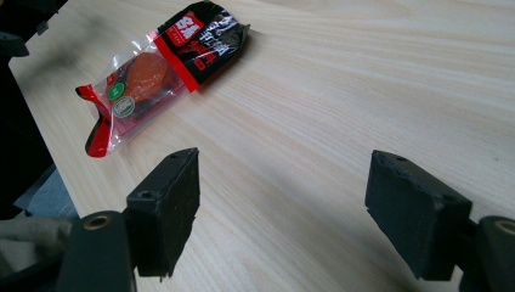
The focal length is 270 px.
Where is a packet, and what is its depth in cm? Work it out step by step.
Location: (170, 62)
Endpoints: (98, 116), (229, 15)
Size in pixels = sqrt((229 - 98)^2 + (116 - 15)^2) = 165 px
Physical size: about 13.8 cm
Distance from the camera = focal length * physical size / size in pixels = 270 * 13.8 / 165 = 22.6 cm
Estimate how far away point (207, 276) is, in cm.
13.6
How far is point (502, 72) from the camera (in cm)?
12.1
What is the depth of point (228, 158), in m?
0.17
